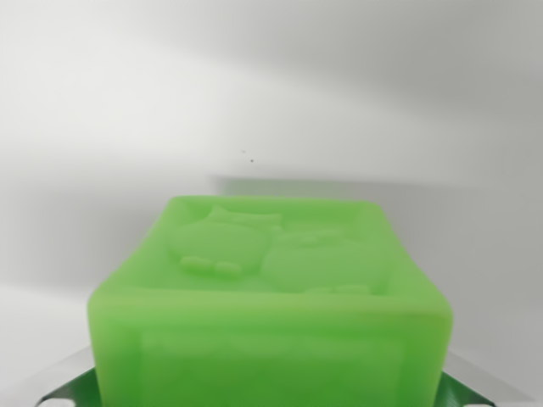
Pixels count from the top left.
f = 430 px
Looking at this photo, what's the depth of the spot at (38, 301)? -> Depth: 14.2 centimeters.
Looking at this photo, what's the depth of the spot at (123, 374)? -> Depth: 7.5 centimeters.
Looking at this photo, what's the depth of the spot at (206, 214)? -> Depth: 10.1 centimeters.
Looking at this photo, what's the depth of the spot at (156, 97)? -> Depth: 12.3 centimeters.
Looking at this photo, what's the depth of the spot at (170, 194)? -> Depth: 13.1 centimeters.
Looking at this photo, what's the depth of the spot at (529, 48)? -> Depth: 11.7 centimeters.
